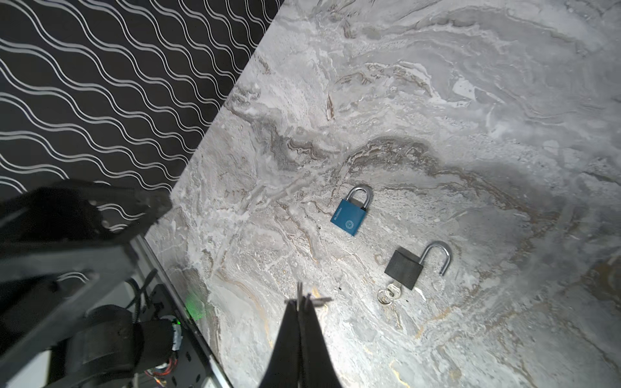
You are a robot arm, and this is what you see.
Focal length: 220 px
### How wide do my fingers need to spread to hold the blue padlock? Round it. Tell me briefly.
About 4 centimeters across.

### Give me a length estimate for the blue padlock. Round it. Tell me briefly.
About 6 centimeters, I think.

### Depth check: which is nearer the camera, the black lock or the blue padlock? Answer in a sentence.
The black lock is nearer.

